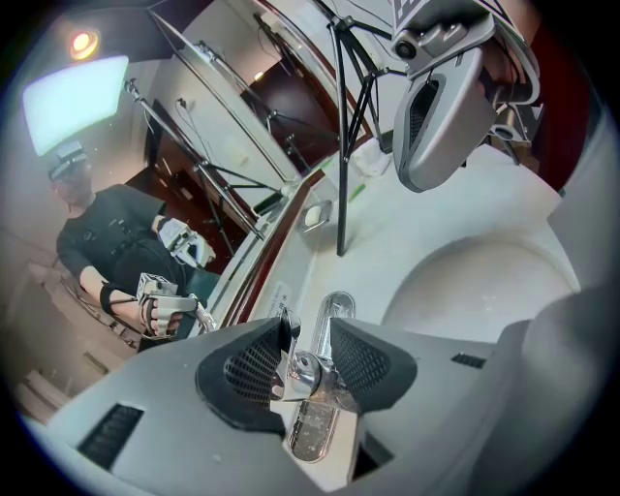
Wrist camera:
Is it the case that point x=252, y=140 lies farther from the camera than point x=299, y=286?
yep

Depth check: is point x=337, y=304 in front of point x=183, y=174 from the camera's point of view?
yep

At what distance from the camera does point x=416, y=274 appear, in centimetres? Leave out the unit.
20.0

